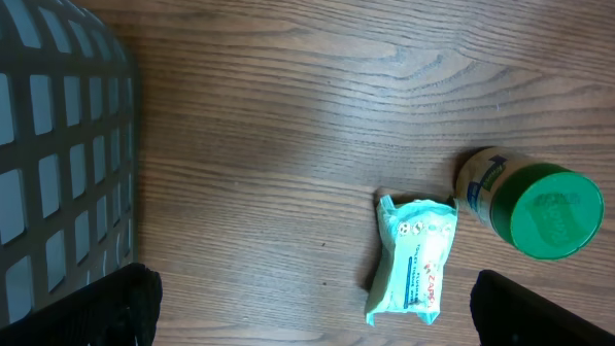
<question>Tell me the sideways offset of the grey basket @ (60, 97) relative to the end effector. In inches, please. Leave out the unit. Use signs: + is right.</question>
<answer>-4.3</answer>
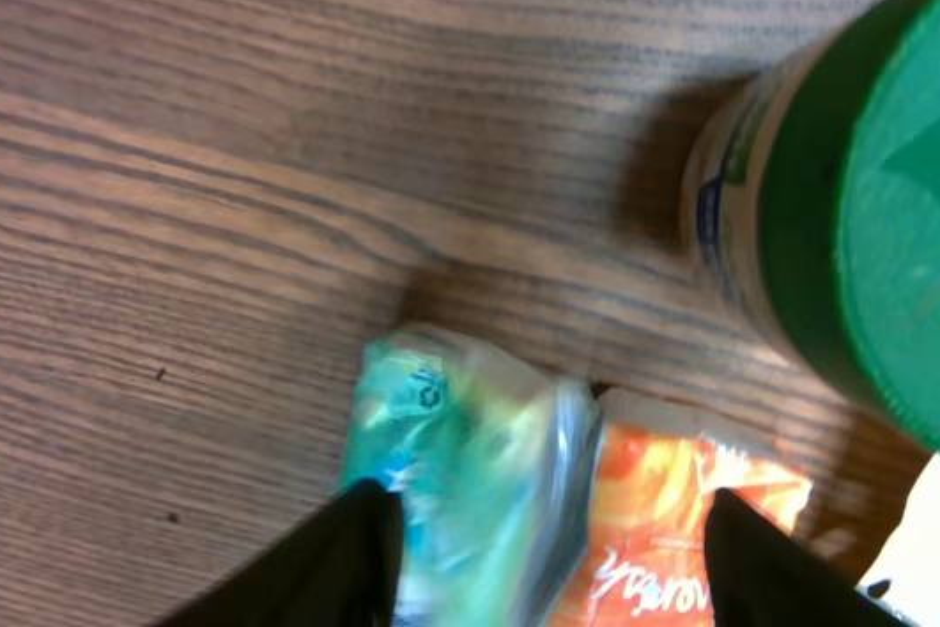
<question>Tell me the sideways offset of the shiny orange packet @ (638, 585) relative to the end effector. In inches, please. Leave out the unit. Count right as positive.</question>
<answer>+0.8</answer>
